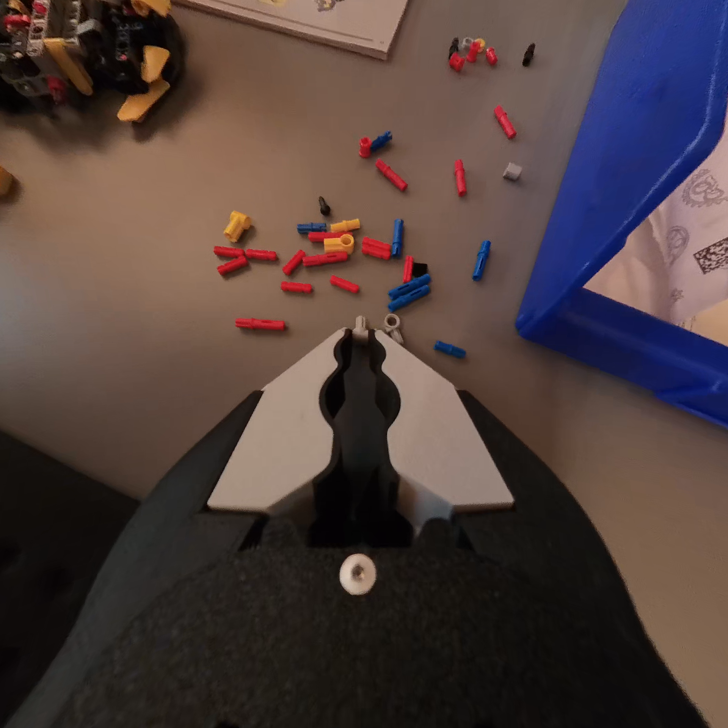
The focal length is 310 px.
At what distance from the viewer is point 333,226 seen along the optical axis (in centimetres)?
16.7

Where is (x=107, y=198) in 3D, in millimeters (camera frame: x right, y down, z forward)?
(-141, -91, 168)

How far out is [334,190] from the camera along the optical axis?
179 mm

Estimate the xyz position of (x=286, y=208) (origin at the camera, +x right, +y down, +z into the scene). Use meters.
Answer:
(-0.044, -0.089, 0.174)

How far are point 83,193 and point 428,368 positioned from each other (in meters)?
0.210

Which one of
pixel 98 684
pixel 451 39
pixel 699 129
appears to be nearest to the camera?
pixel 98 684

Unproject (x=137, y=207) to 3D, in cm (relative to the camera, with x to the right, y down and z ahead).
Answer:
(-12.5, -8.6, 16.8)

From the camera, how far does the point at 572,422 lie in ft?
0.496

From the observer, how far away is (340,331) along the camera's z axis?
13.0 cm

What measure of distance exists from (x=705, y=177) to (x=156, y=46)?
0.284 meters

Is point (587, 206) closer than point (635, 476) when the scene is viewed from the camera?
Yes

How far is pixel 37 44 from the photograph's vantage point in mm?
158

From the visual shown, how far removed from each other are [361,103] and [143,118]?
0.437 ft

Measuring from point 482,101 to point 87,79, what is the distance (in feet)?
0.787

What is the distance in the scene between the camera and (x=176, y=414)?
0.141 meters

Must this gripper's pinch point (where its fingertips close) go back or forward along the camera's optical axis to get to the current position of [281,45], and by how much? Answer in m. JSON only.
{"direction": "forward", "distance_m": 0.054}

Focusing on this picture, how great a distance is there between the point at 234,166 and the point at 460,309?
155 millimetres

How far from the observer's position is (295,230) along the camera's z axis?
17.0cm

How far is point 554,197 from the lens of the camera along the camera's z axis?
18.8 centimetres

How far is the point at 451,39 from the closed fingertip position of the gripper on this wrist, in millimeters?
235

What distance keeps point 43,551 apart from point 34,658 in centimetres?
3.1

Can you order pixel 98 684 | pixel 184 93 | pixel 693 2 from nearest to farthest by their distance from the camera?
pixel 98 684 < pixel 693 2 < pixel 184 93

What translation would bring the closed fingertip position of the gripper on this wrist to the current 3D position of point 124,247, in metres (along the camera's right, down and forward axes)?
(-0.126, -0.046, 0.009)

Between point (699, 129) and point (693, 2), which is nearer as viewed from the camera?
point (699, 129)

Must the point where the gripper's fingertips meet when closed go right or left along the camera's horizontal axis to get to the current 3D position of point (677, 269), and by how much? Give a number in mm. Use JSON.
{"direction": "right", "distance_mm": 129}

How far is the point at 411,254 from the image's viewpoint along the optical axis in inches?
6.72

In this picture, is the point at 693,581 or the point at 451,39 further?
the point at 451,39
